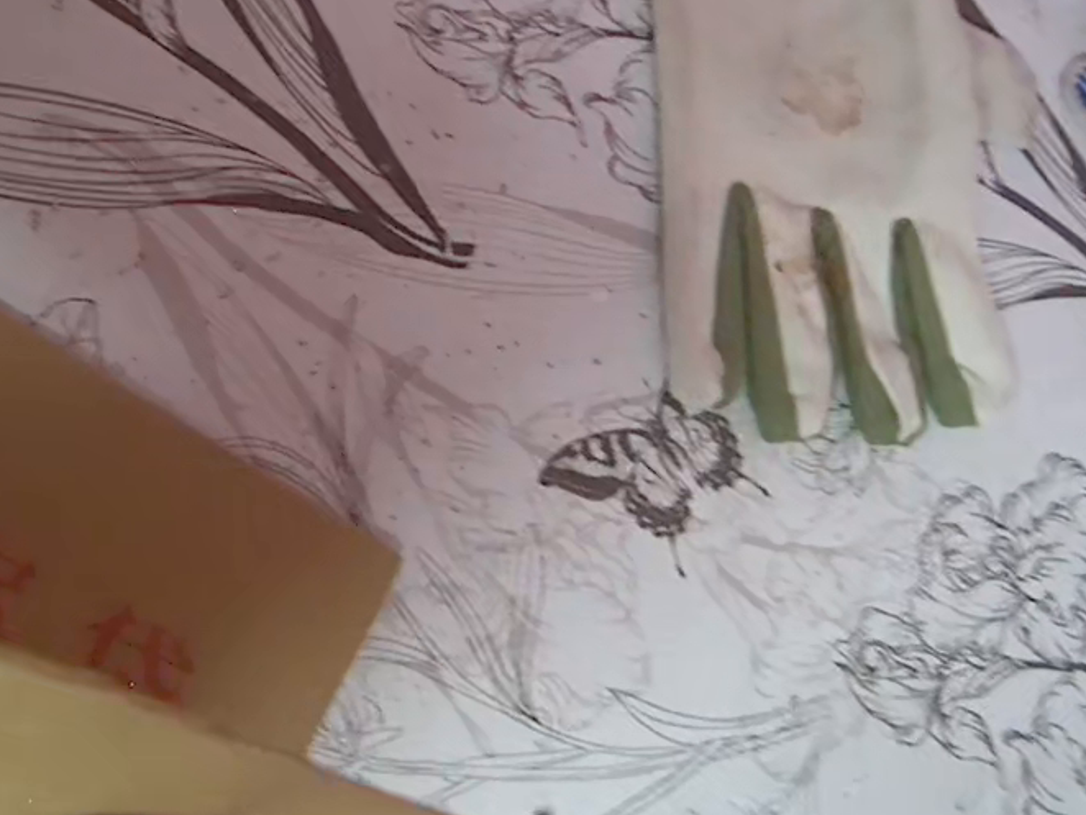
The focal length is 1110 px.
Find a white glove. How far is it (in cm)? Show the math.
Location: (816, 48)
Opposite edges: (660, 109), (976, 89)
Size in pixels = sqrt((976 - 660)**2 + (109 - 89)**2) = 317 px
Real size ~ 13.1 cm
Distance = focal length * real size / size in pixels = 1110 * 13.1 / 317 = 45.9 cm
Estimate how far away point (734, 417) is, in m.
0.43
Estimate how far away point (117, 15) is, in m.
0.38
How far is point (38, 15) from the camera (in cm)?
36.7
